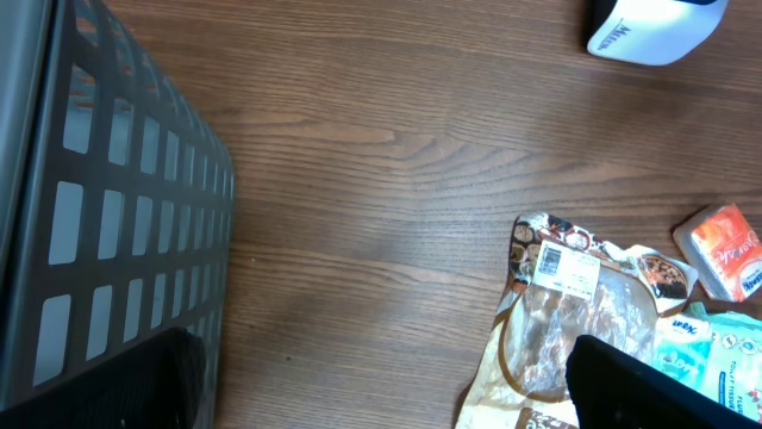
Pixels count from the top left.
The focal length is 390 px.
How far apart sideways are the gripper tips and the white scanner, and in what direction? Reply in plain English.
Close to 22.9 cm right.
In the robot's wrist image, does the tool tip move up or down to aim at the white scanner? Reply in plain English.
That's a move up.
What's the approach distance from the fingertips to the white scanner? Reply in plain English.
29.6 cm more.
